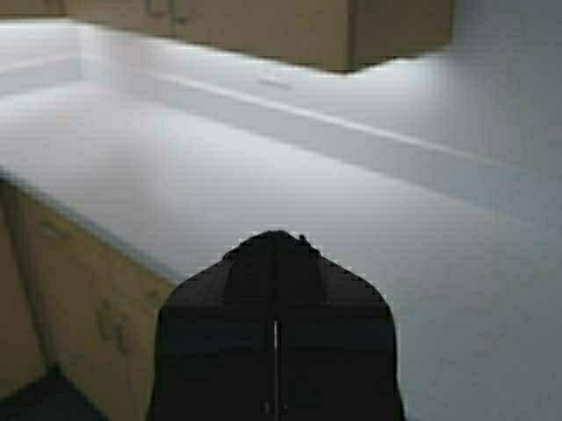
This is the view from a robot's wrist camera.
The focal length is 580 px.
Judge whether the white countertop @ (264, 175) lies more than 2.4ft away from the camera.
Yep.

